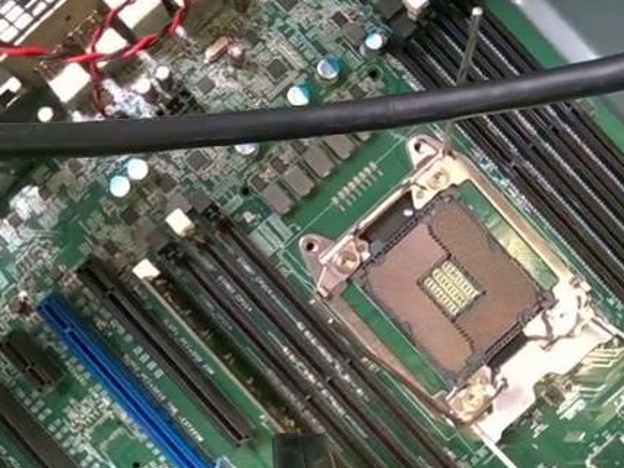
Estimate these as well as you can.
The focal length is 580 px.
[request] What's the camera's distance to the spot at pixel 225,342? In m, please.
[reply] Its depth is about 0.217 m.
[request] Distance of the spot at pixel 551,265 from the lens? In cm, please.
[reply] Around 22.7 cm.
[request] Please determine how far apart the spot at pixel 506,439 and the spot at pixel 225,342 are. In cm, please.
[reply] roughly 11.4 cm
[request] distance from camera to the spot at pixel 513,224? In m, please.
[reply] I'd say 0.227 m.
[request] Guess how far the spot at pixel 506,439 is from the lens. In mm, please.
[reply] I'd say 227 mm.
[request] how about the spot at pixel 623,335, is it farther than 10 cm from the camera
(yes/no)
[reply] yes
